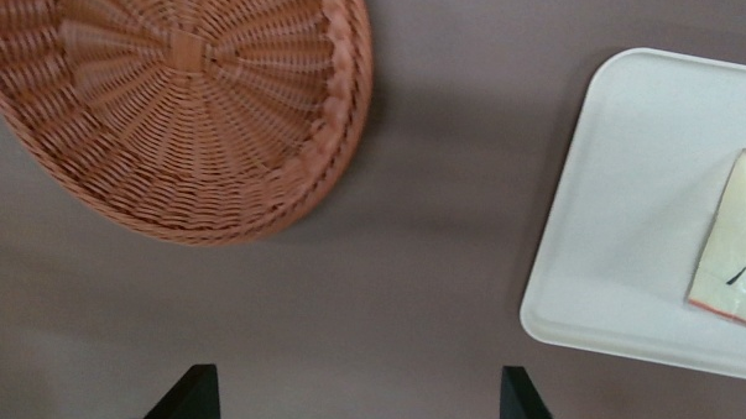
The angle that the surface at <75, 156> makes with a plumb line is 31°.
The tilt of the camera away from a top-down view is 24°.
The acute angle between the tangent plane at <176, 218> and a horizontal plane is 60°.
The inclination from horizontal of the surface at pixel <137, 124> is 1°.
